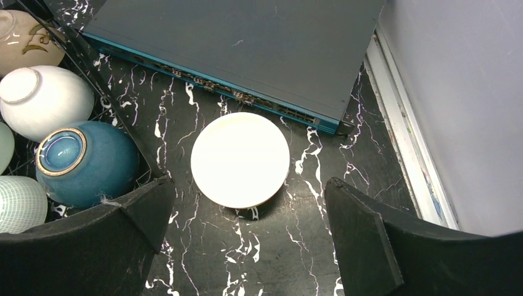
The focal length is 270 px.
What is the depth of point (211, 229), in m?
0.36
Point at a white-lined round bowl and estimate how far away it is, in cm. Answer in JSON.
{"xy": [240, 159], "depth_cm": 31.9}
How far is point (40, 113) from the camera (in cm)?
35.5
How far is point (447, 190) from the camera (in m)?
0.38
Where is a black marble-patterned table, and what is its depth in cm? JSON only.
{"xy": [247, 259], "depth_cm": 34.8}
